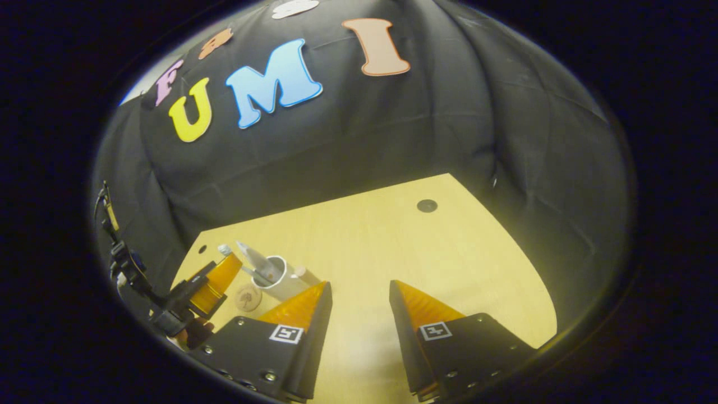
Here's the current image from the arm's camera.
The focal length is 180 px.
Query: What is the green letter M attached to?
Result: The M is blue, and it's on the black curtain.
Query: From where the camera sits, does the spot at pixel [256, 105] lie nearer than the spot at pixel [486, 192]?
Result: yes
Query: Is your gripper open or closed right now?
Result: It's open.
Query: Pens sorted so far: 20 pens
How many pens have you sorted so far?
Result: 20 pens.
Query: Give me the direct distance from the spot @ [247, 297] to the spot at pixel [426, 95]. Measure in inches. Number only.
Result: 31.9
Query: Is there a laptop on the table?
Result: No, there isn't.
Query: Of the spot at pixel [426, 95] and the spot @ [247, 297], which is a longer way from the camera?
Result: spot at pixel [426, 95]
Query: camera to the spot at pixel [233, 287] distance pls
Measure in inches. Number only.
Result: 14.4
